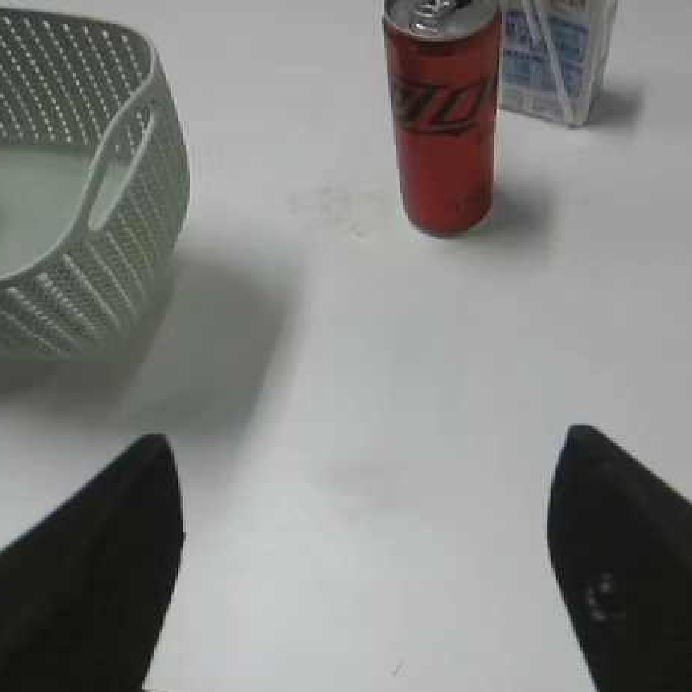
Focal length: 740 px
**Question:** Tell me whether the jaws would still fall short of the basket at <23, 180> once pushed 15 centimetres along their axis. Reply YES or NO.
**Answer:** YES

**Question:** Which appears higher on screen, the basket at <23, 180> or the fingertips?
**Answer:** the basket at <23, 180>

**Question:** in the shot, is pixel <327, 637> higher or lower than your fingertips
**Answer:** lower

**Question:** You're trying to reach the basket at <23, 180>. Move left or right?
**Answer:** left

